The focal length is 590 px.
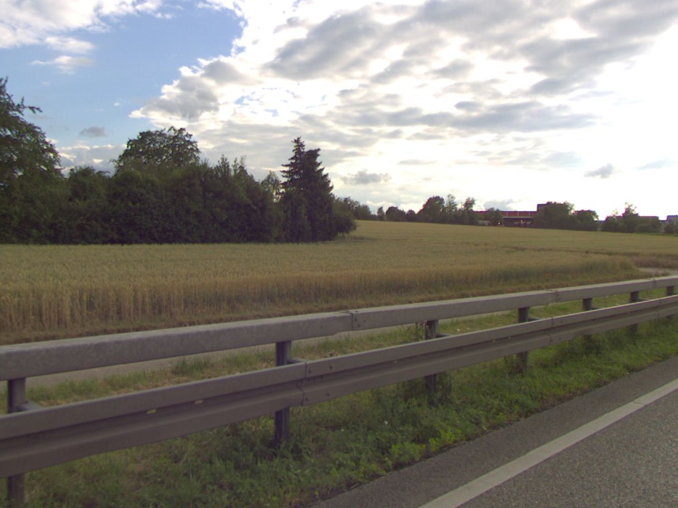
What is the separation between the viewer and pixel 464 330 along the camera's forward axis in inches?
627

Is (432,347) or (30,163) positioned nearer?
(432,347)

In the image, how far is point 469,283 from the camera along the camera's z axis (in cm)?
2497

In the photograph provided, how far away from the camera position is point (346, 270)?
2041 centimetres

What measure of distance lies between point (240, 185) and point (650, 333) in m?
36.5

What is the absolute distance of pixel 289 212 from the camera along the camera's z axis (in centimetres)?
5032

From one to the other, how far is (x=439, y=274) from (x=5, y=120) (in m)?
26.5

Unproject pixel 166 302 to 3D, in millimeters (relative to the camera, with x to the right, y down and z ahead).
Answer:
(-4413, 1206, 14730)

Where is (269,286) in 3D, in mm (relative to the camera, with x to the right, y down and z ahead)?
(-2106, 939, 17781)

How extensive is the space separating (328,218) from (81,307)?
1601 inches

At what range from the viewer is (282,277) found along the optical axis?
59.9 ft

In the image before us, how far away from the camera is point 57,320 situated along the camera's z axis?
12.4 m

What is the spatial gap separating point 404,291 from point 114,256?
1103cm

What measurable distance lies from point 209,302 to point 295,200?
36010 millimetres

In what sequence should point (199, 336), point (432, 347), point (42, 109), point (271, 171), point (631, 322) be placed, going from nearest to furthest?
point (631, 322) < point (199, 336) < point (432, 347) < point (42, 109) < point (271, 171)

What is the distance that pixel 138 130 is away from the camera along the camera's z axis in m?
59.6

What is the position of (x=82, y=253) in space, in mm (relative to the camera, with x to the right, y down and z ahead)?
(-10532, -8, 23191)

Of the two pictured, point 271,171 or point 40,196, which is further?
point 271,171

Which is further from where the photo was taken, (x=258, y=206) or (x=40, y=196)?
(x=258, y=206)

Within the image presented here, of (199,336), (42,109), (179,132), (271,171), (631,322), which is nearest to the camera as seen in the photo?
(631,322)

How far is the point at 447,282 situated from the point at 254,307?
10.3 metres

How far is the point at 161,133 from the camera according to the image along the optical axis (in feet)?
197

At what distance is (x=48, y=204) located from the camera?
35.6 meters
